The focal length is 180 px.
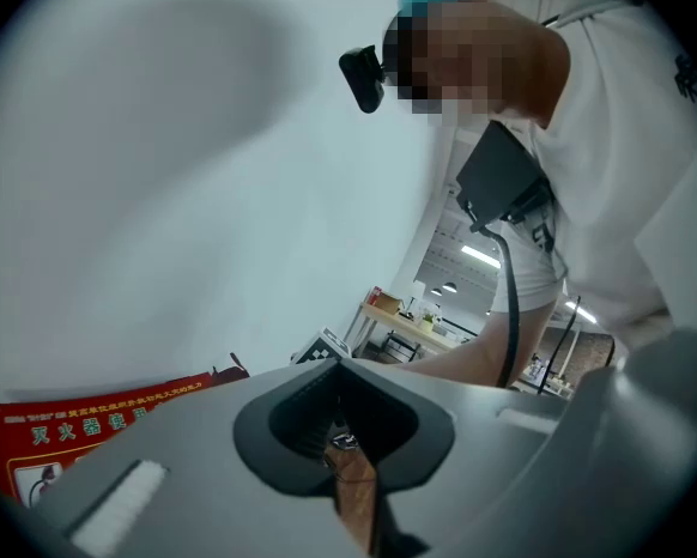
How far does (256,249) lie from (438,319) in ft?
4.36

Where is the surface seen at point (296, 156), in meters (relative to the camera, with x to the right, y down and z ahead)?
(-0.095, -0.225, 0.285)

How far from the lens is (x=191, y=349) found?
0.25 m

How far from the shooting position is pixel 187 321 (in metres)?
0.23

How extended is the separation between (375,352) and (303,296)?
296.0 cm

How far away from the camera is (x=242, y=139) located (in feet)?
0.63

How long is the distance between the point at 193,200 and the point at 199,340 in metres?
0.24

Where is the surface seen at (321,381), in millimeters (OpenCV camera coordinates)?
(-14, 55, 88)

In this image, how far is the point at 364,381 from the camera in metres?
0.08

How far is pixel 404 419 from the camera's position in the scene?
6.0cm

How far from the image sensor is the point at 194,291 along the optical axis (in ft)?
0.75

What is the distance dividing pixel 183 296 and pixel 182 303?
1.2 cm

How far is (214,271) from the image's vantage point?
0.25 metres

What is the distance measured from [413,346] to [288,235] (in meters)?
2.89

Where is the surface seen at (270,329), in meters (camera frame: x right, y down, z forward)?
(-0.209, 0.137, 0.451)

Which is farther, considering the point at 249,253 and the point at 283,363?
the point at 283,363

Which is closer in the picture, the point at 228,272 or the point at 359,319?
the point at 228,272

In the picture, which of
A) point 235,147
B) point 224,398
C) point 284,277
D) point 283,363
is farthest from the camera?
point 283,363

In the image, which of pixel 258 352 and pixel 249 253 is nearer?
pixel 249 253

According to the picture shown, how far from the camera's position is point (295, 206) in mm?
346

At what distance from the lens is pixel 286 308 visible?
48.1 cm

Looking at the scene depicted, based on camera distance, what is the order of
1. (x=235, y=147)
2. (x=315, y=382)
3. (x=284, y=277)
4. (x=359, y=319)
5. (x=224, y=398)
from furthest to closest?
(x=359, y=319)
(x=284, y=277)
(x=235, y=147)
(x=315, y=382)
(x=224, y=398)

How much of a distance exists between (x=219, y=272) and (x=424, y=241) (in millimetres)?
2701
